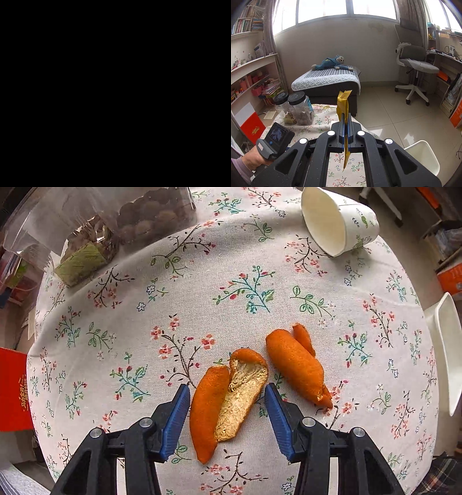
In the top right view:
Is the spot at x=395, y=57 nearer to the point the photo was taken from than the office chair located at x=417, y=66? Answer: no
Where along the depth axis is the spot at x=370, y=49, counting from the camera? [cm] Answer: Estimated at 108.1 cm.
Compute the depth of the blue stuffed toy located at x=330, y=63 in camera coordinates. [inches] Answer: I'd estimate 35.1 in.
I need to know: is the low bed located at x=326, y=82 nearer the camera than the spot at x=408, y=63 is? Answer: yes
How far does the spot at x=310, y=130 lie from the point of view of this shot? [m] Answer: Depth: 0.376 m.
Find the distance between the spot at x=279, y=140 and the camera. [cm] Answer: The spot at x=279, y=140 sits about 16.2 cm away.
